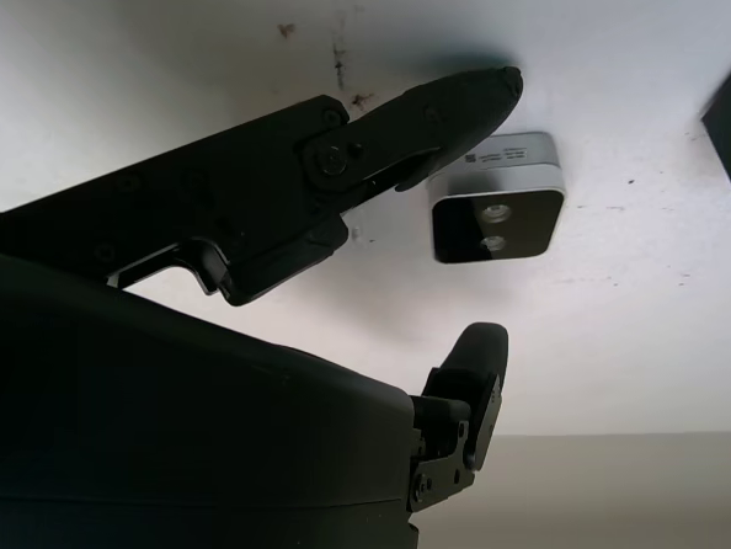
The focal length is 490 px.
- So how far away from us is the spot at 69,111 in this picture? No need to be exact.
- 15 cm
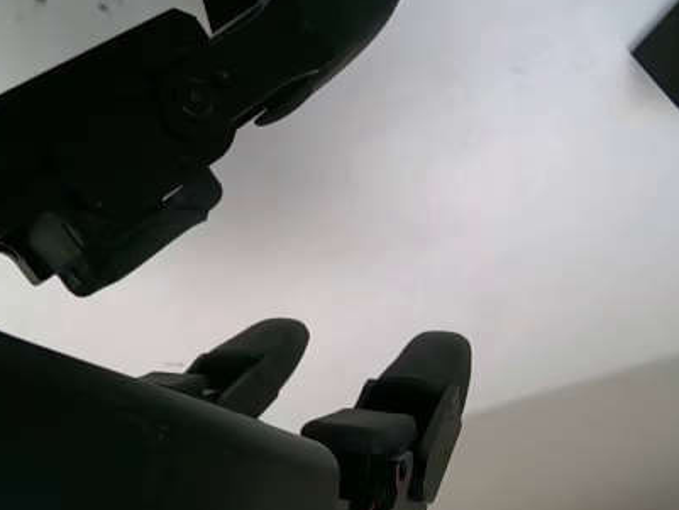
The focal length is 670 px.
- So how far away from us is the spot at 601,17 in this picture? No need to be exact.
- 29 cm
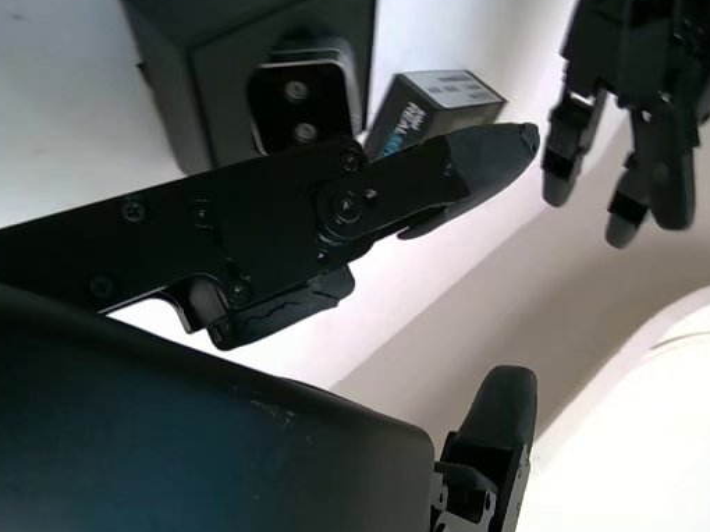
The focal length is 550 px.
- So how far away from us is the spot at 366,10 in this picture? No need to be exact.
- 22 cm
